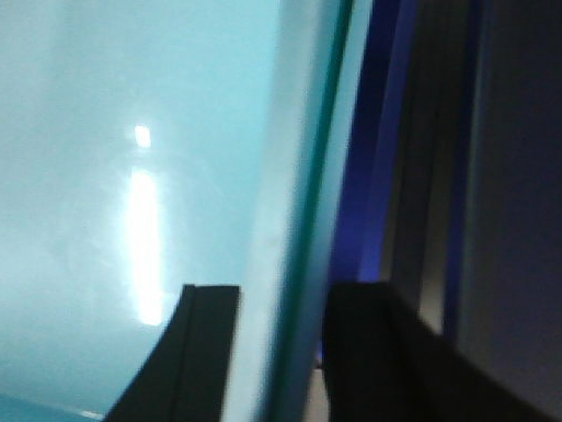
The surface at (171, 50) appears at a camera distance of 206 mm.
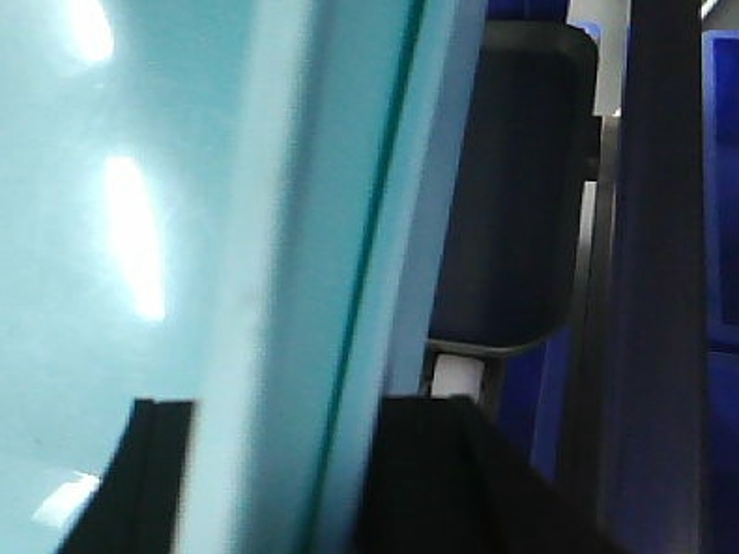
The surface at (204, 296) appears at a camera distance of 188 mm.
